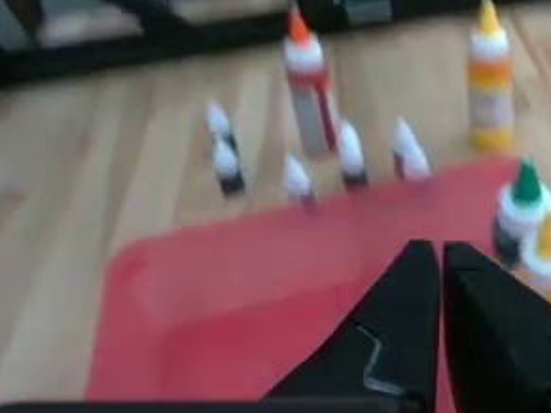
**Looking at this photo, what's the depth of the spot at 247,393? No need to be exact. Use a full sentence.**
Measured from the camera, the spot at 247,393 is 365 mm away.

**Looking at this photo, what's the depth of the spot at 481,59? No need to be exact. Use a full sentence.**
Measured from the camera, the spot at 481,59 is 438 mm away.

**Looking at this photo, what's the depth of the spot at 483,324? No need to be exact. Use a full sentence.**
Measured from the camera, the spot at 483,324 is 72 mm away.

**Looking at this photo, what's the depth of the spot at 248,340? No need to be exact. Use a full sentence.**
Measured from the camera, the spot at 248,340 is 393 mm away.

**Looking at this photo, what's the depth of the spot at 336,258? No need to be exact. Use a full sentence.**
Measured from the camera, the spot at 336,258 is 408 mm away.

**Looking at this photo, what's the depth of the spot at 430,112? No need to be exact. Use a full sentence.**
Measured from the camera, the spot at 430,112 is 533 mm away.

**distance from camera to the spot at 76,182? No need to be exact. Use a full sentence.**
The spot at 76,182 has a depth from the camera of 571 mm.

**The spot at 483,324 to the spot at 336,258, how far? No need to be exact. Use a full sentence.**
Measured in 3D, the distance from the spot at 483,324 to the spot at 336,258 is 337 mm.

